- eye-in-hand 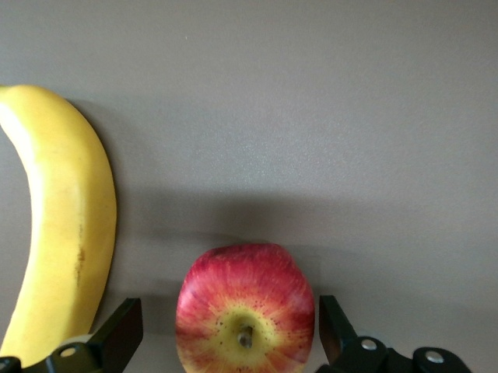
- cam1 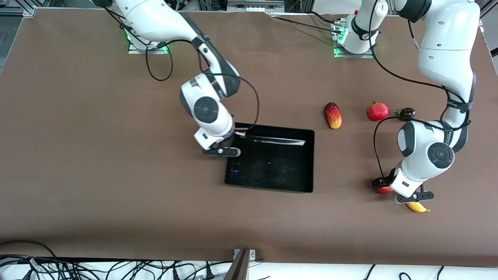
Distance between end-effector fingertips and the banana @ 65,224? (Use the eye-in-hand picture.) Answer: about 96 millimeters
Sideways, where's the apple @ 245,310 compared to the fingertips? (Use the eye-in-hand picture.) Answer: right 8 millimeters
